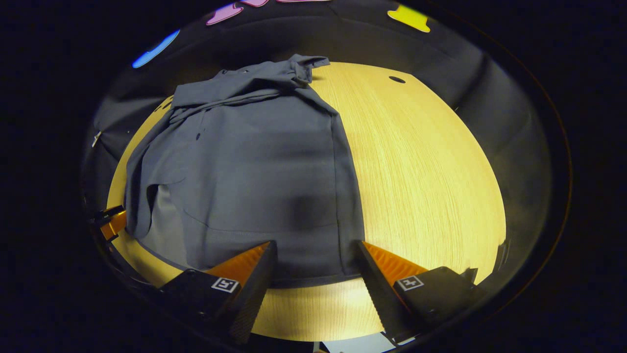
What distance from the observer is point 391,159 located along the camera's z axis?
19.3cm

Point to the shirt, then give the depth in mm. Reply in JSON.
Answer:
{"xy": [244, 171], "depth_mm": 174}

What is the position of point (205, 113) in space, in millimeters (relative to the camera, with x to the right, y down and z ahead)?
(-218, -153, 232)

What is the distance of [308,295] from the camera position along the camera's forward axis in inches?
4.53

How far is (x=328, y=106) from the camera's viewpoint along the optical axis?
20.4 centimetres

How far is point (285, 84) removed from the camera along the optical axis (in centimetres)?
22.3

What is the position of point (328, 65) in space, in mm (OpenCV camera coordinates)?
(47, -422, 380)

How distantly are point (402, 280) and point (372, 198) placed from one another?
113 millimetres

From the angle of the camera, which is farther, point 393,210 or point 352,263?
point 393,210

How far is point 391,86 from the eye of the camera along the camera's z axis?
315 millimetres

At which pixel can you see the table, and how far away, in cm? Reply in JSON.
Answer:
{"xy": [421, 171], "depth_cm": 18.2}

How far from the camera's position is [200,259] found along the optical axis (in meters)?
0.117

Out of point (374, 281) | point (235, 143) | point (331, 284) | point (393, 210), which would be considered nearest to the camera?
point (374, 281)

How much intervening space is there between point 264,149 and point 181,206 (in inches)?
5.52

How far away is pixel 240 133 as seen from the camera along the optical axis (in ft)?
0.674

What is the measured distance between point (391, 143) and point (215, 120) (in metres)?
0.296

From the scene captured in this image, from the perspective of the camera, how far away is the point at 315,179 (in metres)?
0.169

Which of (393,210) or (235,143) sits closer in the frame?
(393,210)

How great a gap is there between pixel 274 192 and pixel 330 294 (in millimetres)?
135
